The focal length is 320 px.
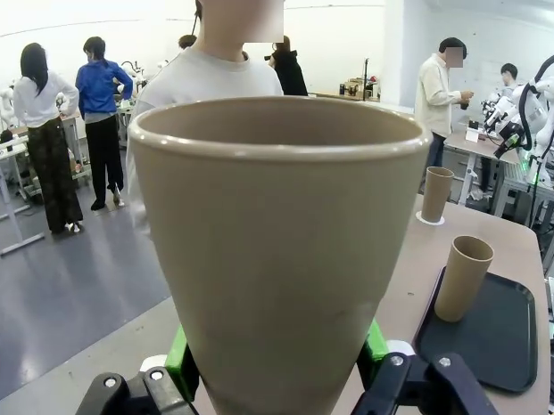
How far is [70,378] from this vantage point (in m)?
1.225

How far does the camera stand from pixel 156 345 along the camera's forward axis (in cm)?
150.6

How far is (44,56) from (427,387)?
9.186 feet

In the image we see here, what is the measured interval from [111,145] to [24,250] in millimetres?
1298

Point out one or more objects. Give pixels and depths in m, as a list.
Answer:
- held cup [279,246]: 0.059 m

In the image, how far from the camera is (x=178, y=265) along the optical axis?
0.228ft

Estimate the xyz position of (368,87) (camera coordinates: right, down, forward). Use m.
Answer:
(1.354, -1.780, 4.445)

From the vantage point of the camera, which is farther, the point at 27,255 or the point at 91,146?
the point at 91,146

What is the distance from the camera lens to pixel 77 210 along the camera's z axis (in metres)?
2.508

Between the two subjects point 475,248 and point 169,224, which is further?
point 475,248

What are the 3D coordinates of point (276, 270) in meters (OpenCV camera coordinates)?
(0.000, 0.012, 0.062)

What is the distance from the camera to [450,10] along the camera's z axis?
161.35 inches

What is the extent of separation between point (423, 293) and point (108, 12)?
6.620 meters

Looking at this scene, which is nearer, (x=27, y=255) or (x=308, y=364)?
(x=308, y=364)

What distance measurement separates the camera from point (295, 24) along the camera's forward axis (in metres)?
4.853

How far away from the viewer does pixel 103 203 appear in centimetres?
292.5

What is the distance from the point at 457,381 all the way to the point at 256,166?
8.4 centimetres

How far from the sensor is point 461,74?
4471 mm
